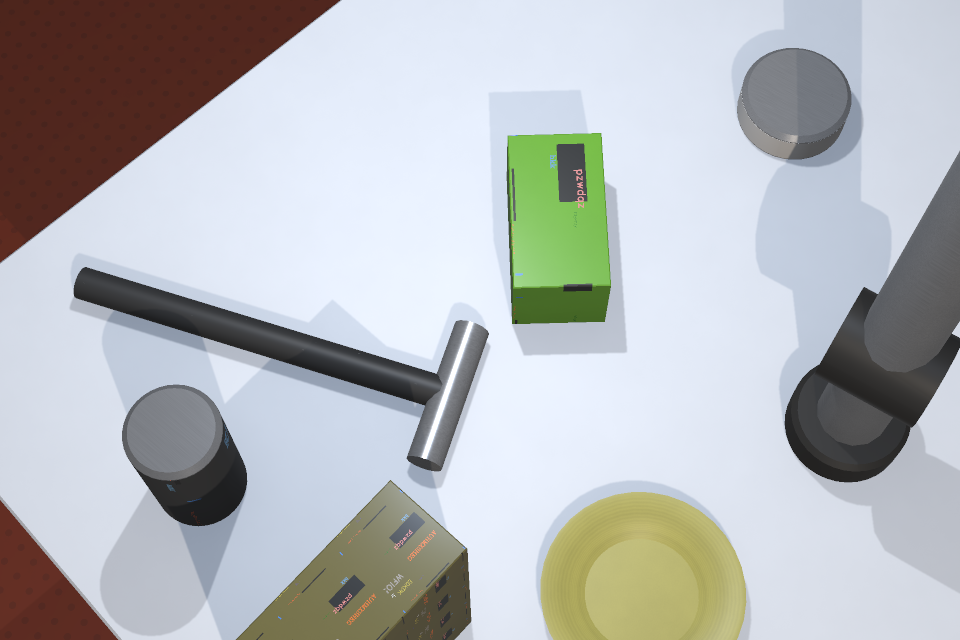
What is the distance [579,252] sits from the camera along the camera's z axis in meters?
1.142

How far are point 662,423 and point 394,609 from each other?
329mm

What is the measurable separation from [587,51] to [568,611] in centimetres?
45.9

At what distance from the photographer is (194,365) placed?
3.888 feet

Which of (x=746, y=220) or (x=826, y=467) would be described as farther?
(x=746, y=220)

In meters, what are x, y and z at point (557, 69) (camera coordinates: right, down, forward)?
(0.062, -0.202, 1.280)

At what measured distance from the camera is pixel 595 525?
1.124 m

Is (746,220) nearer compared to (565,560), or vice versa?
(565,560)

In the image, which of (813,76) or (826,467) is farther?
(813,76)

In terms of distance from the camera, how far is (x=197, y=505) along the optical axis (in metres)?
1.087

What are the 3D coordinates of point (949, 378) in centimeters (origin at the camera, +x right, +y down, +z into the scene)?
(34.8, 4.3, 117.7)

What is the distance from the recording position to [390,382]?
1.154 m

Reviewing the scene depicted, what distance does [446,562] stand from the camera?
0.917 metres

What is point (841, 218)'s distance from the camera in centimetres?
122.8

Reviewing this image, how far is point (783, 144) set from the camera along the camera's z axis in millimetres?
1224

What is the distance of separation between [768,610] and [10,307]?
1.981 feet

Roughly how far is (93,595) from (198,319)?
0.212 meters

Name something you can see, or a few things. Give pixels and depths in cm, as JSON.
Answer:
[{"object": "hammer", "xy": [314, 354], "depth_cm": 116.1}, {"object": "box", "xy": [557, 228], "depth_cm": 115.0}]
